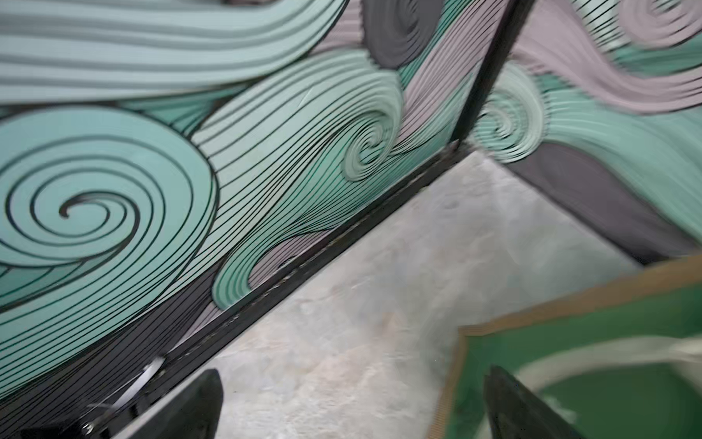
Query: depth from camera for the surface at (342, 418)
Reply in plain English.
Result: The surface at (342, 418) has a depth from the camera of 27.6 centimeters.
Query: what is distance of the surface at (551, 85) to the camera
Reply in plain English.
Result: Seen from the camera, the surface at (551, 85) lies at a depth of 40.9 centimeters.
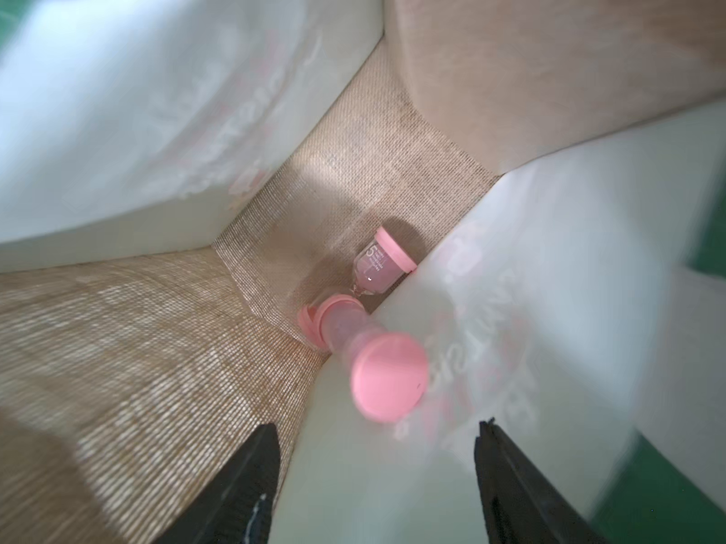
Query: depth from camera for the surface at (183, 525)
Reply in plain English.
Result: The surface at (183, 525) has a depth from the camera of 6.3 centimeters.
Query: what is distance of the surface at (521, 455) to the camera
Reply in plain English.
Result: Seen from the camera, the surface at (521, 455) lies at a depth of 7.6 centimeters.
